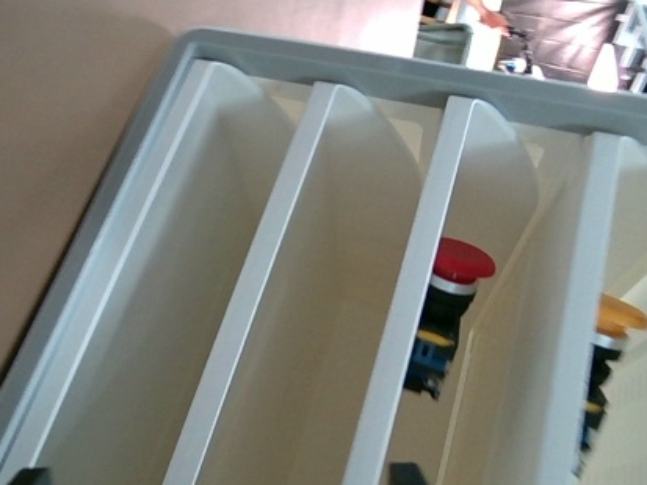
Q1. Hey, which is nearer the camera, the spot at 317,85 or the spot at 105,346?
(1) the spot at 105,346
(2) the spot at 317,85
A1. (1) the spot at 105,346

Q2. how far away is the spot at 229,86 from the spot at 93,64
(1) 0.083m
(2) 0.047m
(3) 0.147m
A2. (1) 0.083m

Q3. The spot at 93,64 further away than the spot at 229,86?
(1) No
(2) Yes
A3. (1) No

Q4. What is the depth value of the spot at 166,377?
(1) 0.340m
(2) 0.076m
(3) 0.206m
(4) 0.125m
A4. (1) 0.340m

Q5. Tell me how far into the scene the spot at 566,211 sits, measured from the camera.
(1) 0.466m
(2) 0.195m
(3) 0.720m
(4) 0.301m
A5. (4) 0.301m

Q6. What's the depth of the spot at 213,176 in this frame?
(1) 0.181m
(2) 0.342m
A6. (2) 0.342m

